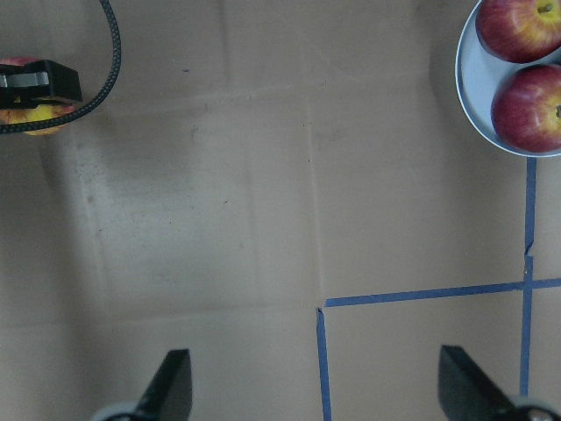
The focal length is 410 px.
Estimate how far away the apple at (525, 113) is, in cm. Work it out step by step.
Real size: about 7.3 cm
Edges: (525, 67), (525, 150)
Size in pixels = 150 - 67 = 83 px
Depth = focal length * real size / size in pixels = 410 * 7.3 / 83 = 36.1 cm
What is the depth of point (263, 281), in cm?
46.3
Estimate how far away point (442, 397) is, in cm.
14.5
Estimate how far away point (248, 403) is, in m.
0.498
